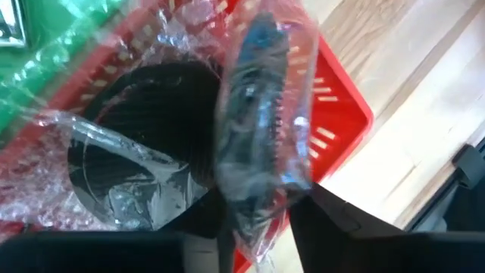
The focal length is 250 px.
Q: L/R offset to the wrapper at 263,114 from the tips (mm)? No need to be exact. Digits only. Positive means right.
A: -4
Q: Find the depth of the wrapper at 263,114. Report lengths in mm. No need to be exact. Digits only.
A: 78
Q: wrist camera: gripper needs up or down to point at the wrapper at 263,114?
A: up
